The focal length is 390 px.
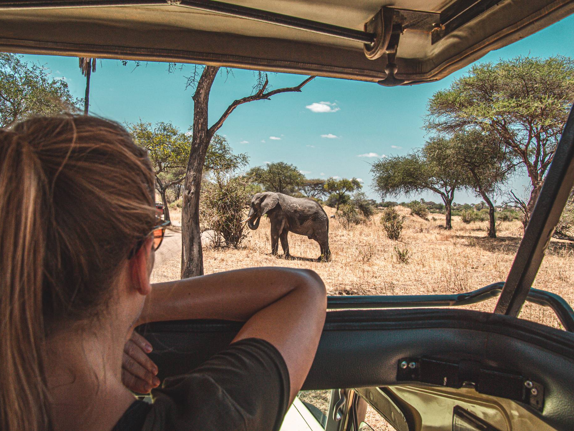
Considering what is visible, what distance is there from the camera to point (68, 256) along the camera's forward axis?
0.47 meters

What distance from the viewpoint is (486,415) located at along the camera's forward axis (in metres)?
1.05

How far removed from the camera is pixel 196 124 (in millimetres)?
4720

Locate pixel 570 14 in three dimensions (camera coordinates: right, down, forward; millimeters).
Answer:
(627, -444, 890)

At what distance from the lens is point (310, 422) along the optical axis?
152 centimetres

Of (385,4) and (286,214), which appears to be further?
(286,214)

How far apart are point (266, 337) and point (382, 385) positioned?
1.78ft

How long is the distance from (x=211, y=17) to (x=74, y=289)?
85 cm

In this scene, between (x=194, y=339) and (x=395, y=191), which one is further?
(x=395, y=191)

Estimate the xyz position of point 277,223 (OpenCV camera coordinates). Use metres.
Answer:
(-0.20, 0.17, 8.25)

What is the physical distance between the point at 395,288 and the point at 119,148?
612cm

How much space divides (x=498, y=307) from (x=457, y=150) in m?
12.5

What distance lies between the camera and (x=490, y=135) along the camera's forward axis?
1101 cm

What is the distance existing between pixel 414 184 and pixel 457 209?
10881 millimetres

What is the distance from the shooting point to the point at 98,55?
3.62ft

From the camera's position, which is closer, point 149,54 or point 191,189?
point 149,54

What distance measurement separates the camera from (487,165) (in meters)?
12.3

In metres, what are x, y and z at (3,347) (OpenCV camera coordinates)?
(-0.32, 0.15, 0.44)

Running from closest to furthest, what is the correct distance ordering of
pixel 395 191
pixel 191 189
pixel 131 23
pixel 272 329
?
pixel 272 329, pixel 131 23, pixel 191 189, pixel 395 191

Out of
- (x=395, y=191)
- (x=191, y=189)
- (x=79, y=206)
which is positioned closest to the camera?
(x=79, y=206)

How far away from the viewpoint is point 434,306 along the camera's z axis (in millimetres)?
1246

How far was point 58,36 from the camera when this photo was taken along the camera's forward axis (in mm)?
1065

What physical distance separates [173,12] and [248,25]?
7.9 inches
